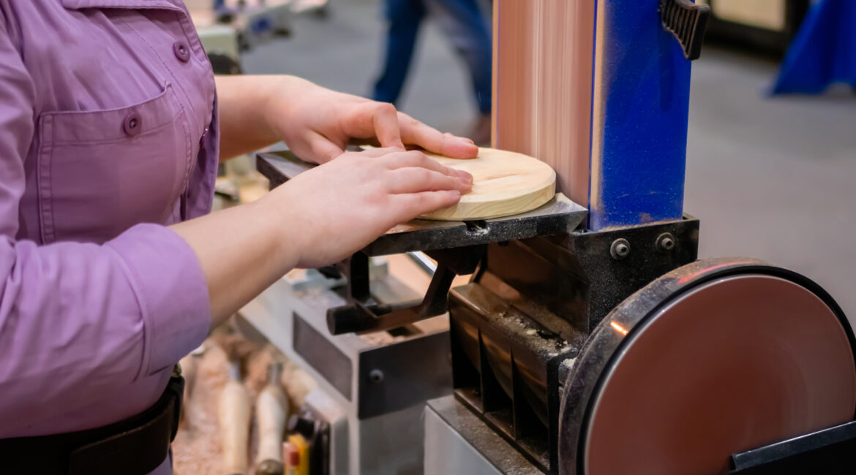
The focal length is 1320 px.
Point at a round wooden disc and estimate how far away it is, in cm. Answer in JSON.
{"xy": [498, 185], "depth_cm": 96.9}
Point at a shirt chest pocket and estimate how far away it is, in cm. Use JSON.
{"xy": [110, 169], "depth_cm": 85.8}
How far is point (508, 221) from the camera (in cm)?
94.1
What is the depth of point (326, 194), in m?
0.859
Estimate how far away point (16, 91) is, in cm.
77.8
